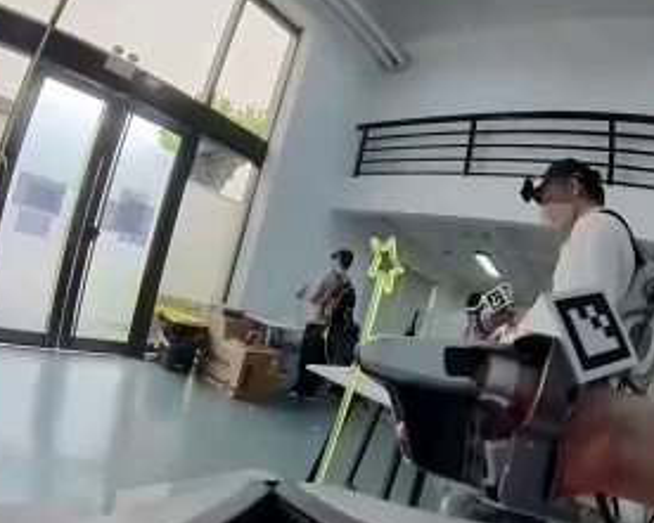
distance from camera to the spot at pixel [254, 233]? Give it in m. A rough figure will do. About 3.8 m
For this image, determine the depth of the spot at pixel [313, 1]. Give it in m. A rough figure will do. About 4.0 m
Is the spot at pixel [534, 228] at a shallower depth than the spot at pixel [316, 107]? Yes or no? Yes
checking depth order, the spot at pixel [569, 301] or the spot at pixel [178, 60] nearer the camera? The spot at pixel [569, 301]
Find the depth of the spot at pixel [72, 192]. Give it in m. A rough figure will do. About 2.5 m
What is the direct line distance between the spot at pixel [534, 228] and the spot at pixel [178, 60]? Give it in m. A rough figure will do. About 3.9 m
